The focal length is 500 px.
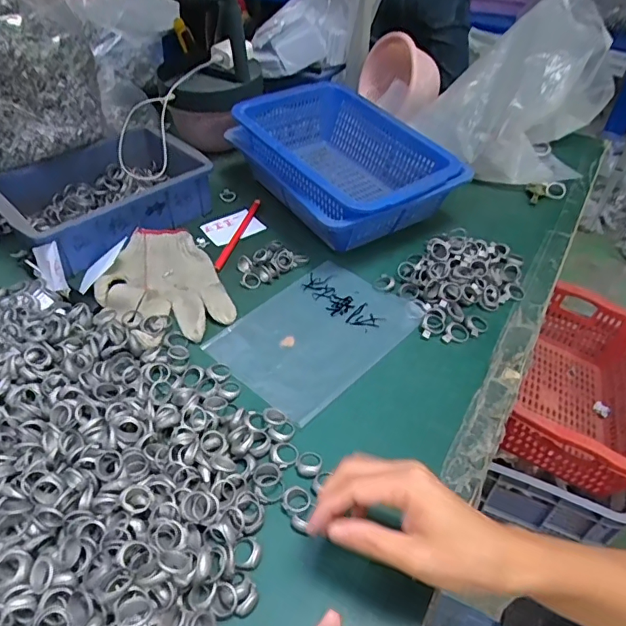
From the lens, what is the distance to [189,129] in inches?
32.77

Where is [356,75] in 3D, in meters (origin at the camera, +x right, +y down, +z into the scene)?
(0.087, -0.475, 0.996)

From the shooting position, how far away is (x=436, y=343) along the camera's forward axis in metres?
0.520

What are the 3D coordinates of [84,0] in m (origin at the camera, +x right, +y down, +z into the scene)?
(-0.462, -0.632, 1.006)

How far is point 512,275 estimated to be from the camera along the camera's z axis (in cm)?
58.9

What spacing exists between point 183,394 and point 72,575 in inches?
6.58

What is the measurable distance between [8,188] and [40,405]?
0.366 metres

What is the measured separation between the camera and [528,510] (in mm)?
944

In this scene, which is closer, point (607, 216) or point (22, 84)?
point (22, 84)

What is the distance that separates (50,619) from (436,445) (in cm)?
30.9

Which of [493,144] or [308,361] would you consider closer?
[308,361]

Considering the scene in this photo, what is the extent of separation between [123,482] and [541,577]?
0.293 metres

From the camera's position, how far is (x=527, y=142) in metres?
0.798

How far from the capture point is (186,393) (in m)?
0.459

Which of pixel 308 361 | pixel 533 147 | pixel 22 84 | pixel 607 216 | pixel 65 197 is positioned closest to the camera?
pixel 308 361

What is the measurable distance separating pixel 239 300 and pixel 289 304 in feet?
0.190

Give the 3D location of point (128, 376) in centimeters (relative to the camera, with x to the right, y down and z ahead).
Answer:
(-17.7, 6.1, 47.6)

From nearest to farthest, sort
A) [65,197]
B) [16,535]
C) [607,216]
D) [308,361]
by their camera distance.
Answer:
[16,535]
[308,361]
[65,197]
[607,216]

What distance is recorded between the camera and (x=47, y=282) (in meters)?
0.578

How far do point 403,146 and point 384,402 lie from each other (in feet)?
1.327

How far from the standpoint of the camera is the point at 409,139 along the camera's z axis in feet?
2.259

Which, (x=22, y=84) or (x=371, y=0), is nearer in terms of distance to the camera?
(x=22, y=84)

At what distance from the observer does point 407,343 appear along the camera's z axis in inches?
20.36
